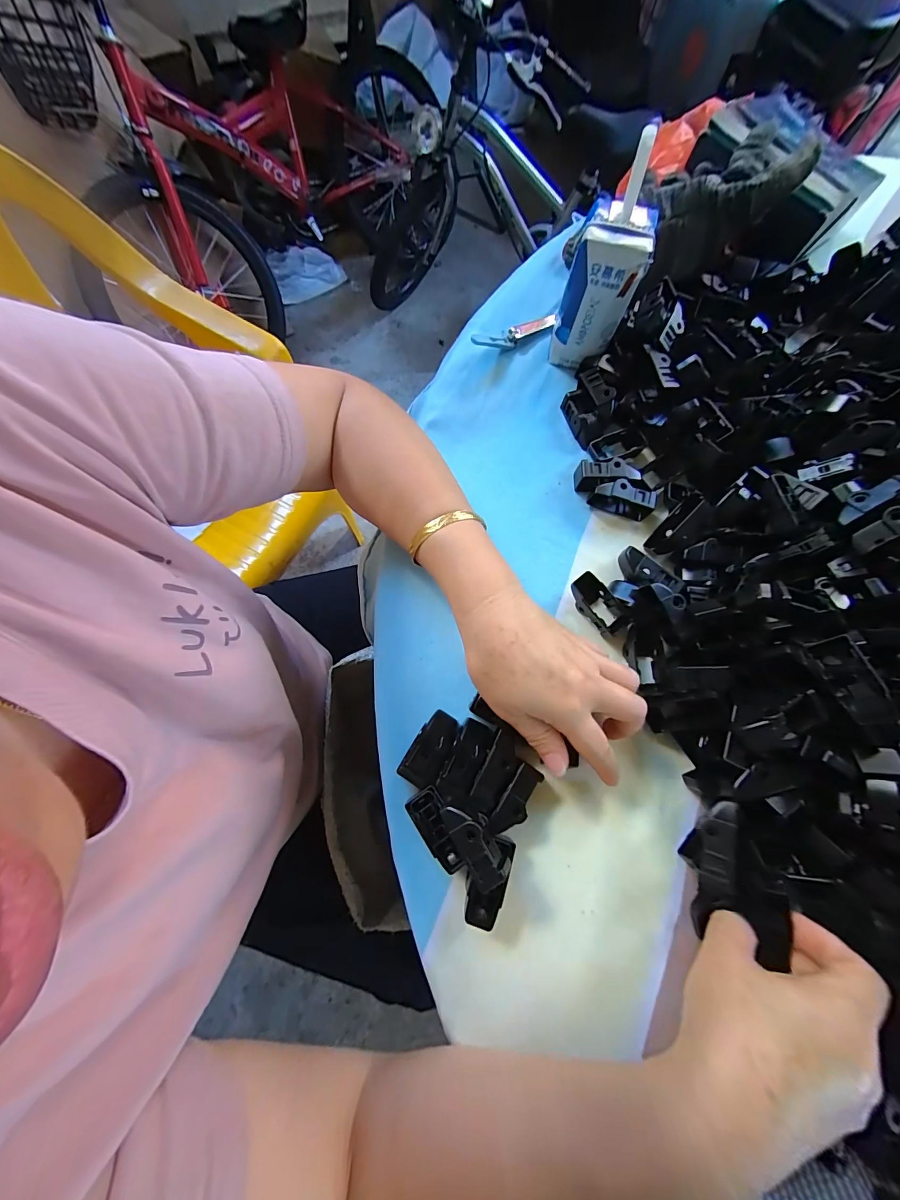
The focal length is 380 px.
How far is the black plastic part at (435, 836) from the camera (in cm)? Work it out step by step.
Edge pixels: (417, 792), (452, 875)
Real span ≈ 5.7 cm
Span in pixels = √((452 − 417)² + (875 − 792)²) = 90 px
Distance from the camera = focal length × real span / span in pixels = 380 × 5.7 / 90 = 24.1 cm
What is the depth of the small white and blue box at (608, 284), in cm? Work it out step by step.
Edge pixels: (619, 200), (568, 369)
Real span ≈ 14.3 cm
Span in pixels = √((619 − 568)² + (369 − 200)²) = 177 px
Distance from the camera = focal length × real span / span in pixels = 380 × 14.3 / 177 = 30.7 cm
